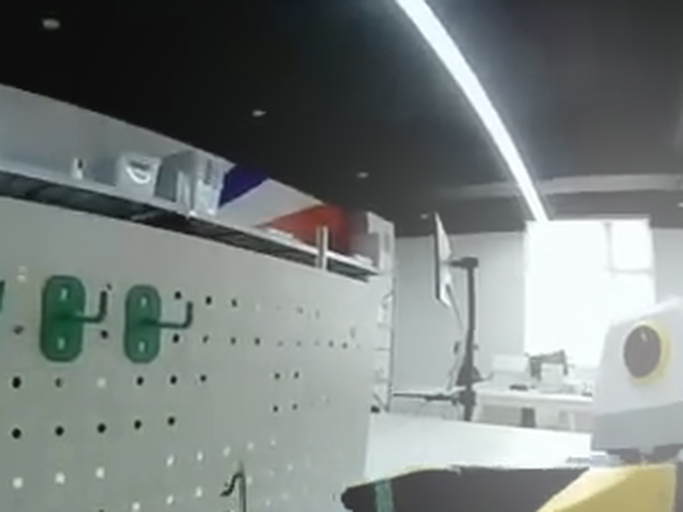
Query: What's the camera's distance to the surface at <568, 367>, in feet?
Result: 12.9
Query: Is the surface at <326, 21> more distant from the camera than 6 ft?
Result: Yes.
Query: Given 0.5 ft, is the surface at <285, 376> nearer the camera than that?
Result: No.
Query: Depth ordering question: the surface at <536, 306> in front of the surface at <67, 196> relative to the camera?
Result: No.
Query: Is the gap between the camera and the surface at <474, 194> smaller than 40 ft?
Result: Yes.
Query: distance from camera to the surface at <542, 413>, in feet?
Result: 11.7
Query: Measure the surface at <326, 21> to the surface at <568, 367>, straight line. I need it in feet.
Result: 11.0
